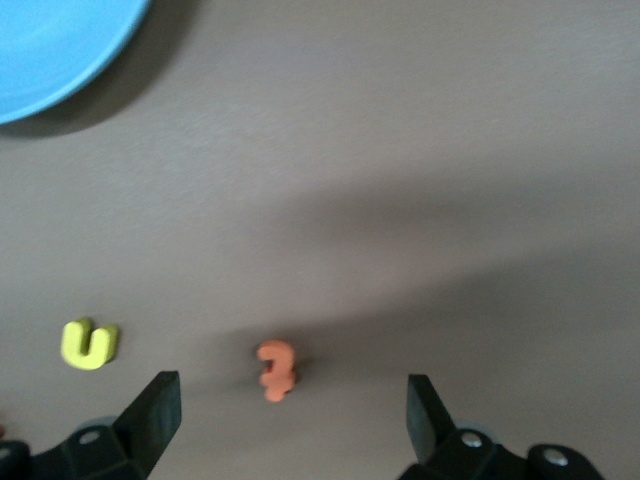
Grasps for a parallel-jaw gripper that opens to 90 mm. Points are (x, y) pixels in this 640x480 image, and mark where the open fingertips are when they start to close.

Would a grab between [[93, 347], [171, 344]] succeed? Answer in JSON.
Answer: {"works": false, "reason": "finger_hits_object"}

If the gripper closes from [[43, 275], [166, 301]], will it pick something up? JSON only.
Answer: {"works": false, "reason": "misses"}

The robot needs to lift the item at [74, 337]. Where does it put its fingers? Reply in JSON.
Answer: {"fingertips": [[51, 332], [136, 348]]}

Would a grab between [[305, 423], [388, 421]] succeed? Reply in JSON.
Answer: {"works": false, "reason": "misses"}

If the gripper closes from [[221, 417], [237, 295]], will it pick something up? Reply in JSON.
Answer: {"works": false, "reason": "misses"}

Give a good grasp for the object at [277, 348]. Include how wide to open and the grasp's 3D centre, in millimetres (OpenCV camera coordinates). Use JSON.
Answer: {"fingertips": [[241, 368], [314, 366]], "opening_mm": 38, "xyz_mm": [-23, 66, 204]}

